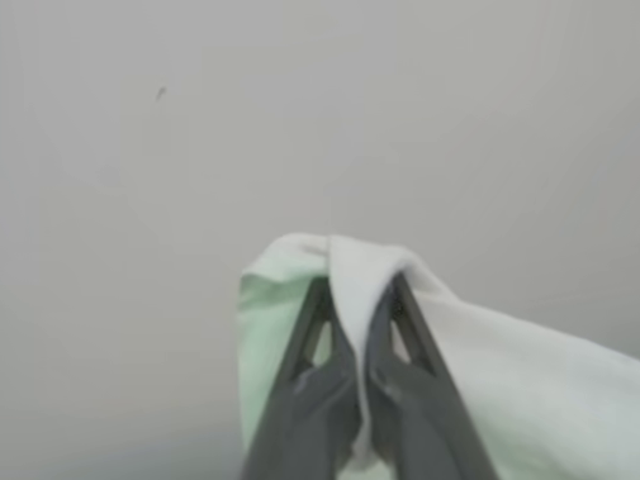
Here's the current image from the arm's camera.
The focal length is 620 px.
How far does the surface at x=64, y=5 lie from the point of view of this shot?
418 millimetres.
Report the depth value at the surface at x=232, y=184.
511 millimetres.
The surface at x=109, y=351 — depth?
603 millimetres.
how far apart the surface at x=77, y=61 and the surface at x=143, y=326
253 millimetres.
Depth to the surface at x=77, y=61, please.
441 millimetres.
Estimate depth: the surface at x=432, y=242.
567 millimetres.
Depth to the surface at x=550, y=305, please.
631 millimetres.
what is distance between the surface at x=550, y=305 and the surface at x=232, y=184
348 millimetres.
